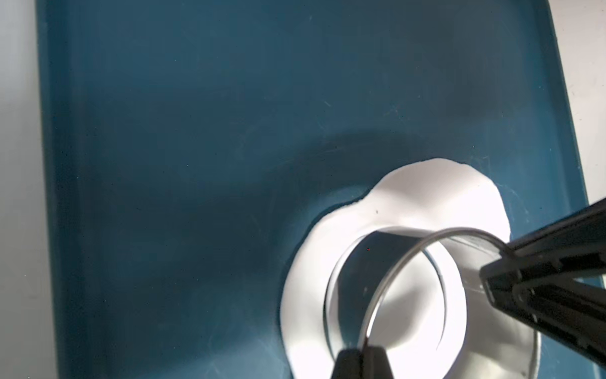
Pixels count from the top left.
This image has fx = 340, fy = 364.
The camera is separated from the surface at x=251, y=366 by 5.7 inches.
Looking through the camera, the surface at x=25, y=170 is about 5.5 inches away.
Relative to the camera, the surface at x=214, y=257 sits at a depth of 5.7 inches.
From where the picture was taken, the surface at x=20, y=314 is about 5.4 inches away.
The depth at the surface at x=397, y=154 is 6.6 inches.
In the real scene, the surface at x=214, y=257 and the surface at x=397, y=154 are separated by 3.7 inches, point to point.
